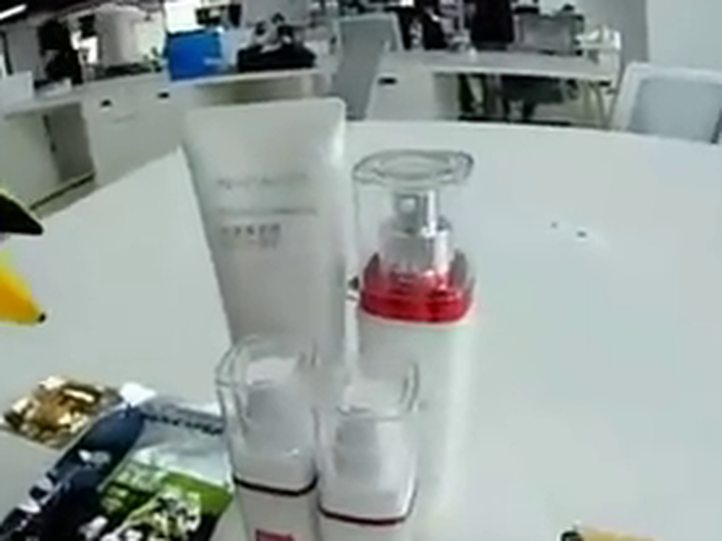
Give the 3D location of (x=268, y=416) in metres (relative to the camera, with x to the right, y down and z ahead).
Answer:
(-0.027, 0.043, 0.157)

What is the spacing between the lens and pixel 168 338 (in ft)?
1.325

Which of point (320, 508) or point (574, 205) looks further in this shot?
point (574, 205)

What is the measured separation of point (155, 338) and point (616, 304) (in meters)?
0.370

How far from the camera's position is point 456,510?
0.816 ft

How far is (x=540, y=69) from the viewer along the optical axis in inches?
93.01

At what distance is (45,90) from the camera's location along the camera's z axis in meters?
3.445

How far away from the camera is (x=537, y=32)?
3621mm

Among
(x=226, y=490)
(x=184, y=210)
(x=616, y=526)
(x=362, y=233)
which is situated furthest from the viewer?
(x=184, y=210)

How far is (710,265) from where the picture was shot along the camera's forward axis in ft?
1.561

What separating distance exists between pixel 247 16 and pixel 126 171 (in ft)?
10.914

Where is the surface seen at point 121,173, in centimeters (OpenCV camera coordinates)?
(-131.3, -55.9, 284.8)

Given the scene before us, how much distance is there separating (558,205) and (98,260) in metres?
0.534

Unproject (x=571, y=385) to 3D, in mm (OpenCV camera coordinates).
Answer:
(137, 70, 331)

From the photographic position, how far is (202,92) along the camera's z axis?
260.1cm

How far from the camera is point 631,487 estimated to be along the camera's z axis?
25.1cm

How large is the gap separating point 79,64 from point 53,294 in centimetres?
440.2

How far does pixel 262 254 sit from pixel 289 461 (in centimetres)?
7.6

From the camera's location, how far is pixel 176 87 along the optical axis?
101.20 inches

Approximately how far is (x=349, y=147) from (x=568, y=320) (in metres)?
0.620

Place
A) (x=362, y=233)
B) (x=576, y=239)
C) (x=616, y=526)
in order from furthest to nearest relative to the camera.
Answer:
(x=576, y=239) → (x=616, y=526) → (x=362, y=233)

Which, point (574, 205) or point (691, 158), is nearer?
point (574, 205)
